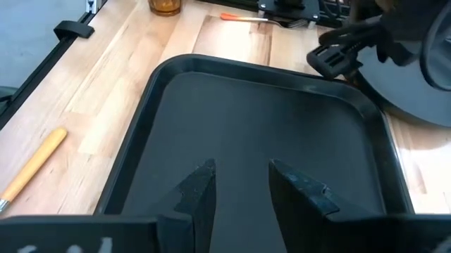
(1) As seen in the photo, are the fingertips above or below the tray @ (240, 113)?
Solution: below
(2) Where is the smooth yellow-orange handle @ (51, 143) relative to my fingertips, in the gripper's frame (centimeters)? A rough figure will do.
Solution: 23 centimeters to the left, then 6 centimeters down, then 16 centimeters forward
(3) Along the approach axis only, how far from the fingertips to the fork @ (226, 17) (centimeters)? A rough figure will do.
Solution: 42 centimeters
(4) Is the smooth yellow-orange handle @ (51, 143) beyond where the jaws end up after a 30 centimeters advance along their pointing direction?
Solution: no
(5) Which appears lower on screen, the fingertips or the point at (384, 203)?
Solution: the point at (384, 203)
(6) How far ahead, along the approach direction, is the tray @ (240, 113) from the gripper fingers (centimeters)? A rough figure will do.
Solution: 23 centimeters
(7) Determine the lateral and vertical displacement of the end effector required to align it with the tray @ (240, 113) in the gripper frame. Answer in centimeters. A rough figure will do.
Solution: 1 centimeter to the right, then 4 centimeters down
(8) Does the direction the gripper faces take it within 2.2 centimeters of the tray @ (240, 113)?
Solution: no
